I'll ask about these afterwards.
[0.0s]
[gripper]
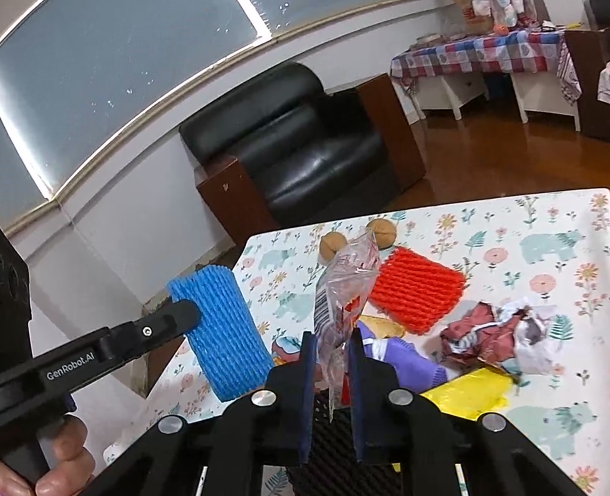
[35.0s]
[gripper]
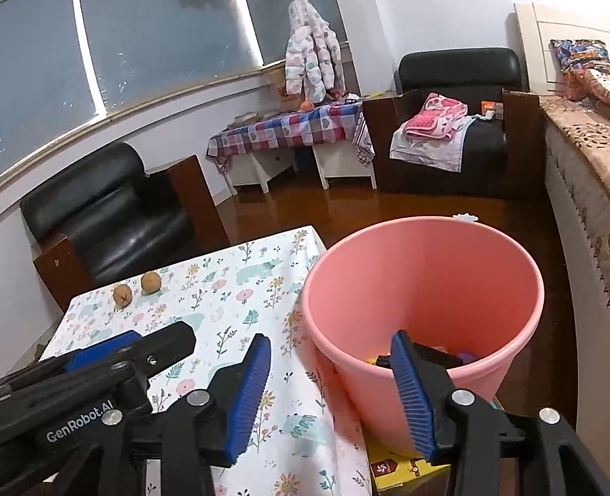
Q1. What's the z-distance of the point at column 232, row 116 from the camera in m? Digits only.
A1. 2.37

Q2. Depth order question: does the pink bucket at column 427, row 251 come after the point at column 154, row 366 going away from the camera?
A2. Yes.

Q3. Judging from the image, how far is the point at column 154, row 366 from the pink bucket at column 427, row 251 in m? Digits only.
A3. 0.32

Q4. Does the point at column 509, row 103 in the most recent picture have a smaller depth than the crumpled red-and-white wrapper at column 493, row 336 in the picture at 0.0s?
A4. No.

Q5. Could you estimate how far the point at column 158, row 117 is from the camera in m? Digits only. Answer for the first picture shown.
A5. 1.43

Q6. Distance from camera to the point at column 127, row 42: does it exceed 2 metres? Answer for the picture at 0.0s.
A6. No.

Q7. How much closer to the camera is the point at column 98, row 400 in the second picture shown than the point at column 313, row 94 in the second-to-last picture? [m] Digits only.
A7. 1.47

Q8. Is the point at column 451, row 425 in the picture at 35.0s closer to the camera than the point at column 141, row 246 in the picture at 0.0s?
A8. Yes.

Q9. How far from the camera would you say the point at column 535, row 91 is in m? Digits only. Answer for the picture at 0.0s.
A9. 1.10

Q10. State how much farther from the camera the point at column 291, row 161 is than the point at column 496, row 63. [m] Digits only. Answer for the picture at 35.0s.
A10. 1.17

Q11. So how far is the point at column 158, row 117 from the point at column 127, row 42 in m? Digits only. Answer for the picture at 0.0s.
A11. 0.52

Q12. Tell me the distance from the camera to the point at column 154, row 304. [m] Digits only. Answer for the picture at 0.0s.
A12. 1.82

